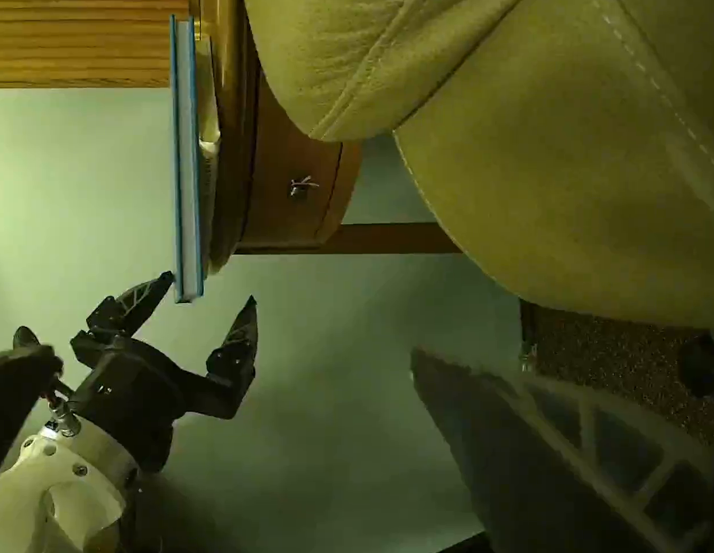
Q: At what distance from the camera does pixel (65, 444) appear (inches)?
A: 13.0 in
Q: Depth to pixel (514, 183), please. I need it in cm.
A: 19.6 cm
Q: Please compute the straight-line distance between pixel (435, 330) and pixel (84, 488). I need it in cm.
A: 82.4 cm
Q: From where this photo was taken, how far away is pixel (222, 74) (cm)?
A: 41.6 cm
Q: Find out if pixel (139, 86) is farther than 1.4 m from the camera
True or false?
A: False
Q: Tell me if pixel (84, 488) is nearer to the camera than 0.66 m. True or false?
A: True
